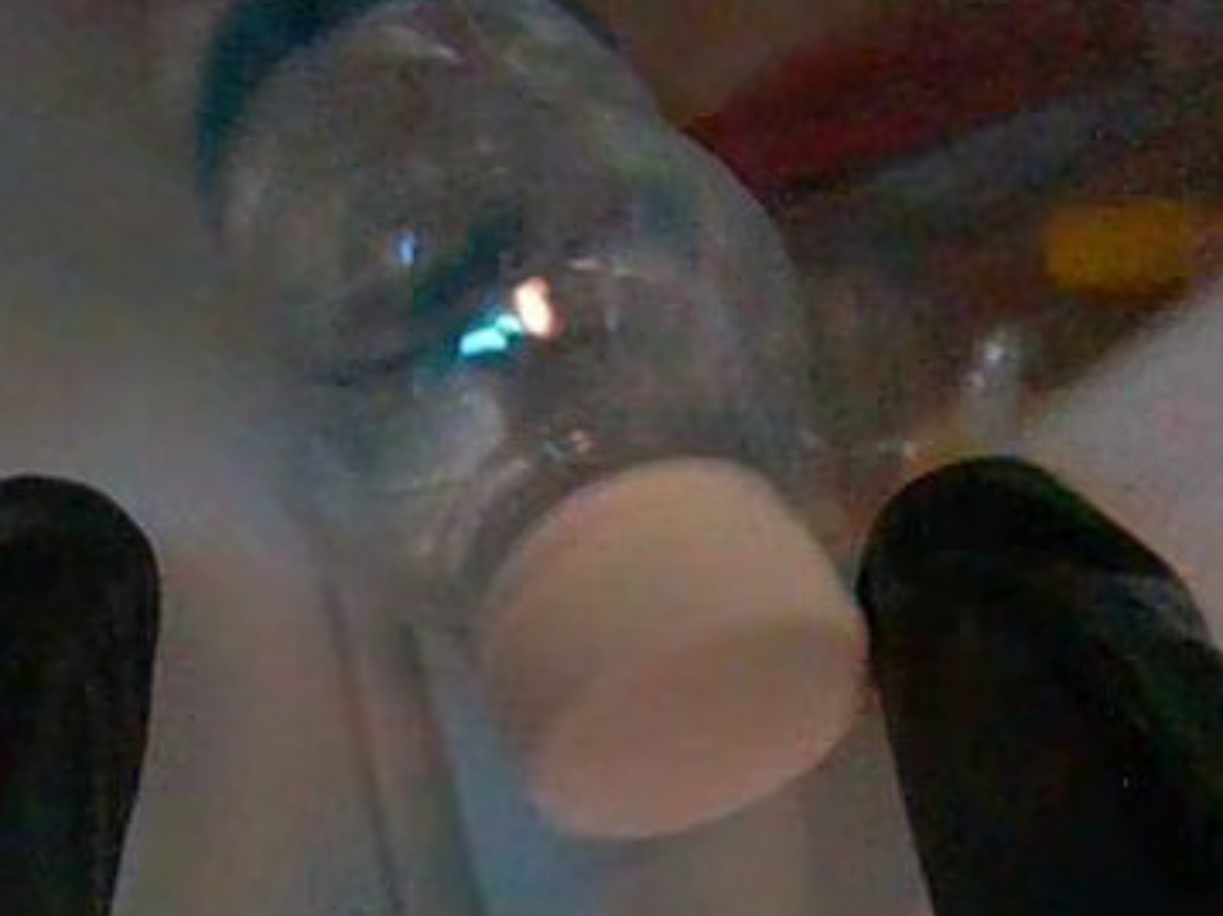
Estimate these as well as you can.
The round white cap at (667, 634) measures 26mm across.
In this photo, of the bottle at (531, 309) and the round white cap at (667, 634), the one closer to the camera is the round white cap.
